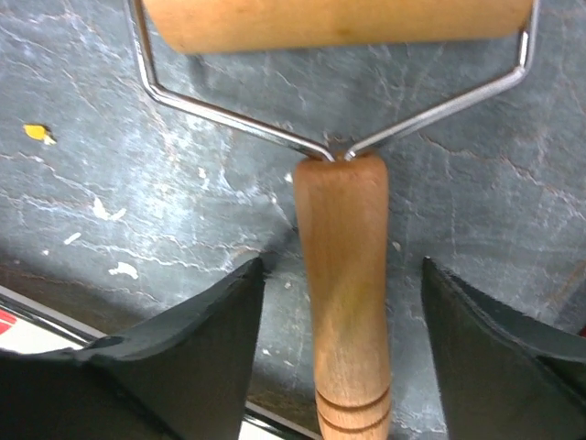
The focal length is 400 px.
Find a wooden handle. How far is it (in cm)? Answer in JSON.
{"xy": [200, 25], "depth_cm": 9.8}
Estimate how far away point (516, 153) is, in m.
0.139
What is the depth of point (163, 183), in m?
0.143
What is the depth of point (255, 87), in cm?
13.3
